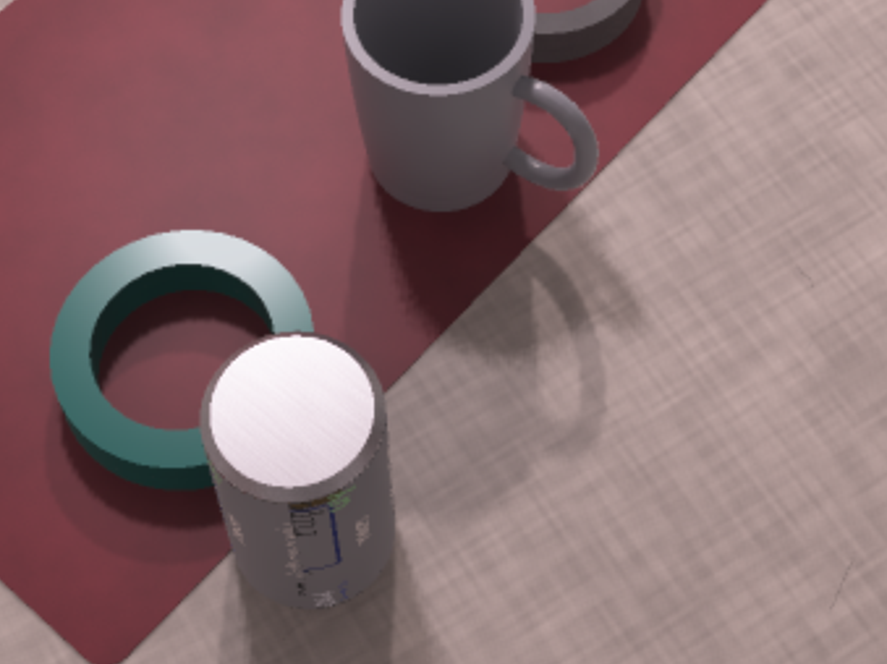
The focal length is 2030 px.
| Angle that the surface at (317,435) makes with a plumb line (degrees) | 90 |
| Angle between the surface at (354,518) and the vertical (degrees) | 0 |
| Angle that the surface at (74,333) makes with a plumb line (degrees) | 90 |
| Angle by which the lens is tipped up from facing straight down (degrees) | 26 |
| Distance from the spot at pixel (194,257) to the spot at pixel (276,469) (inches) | 6.9 |
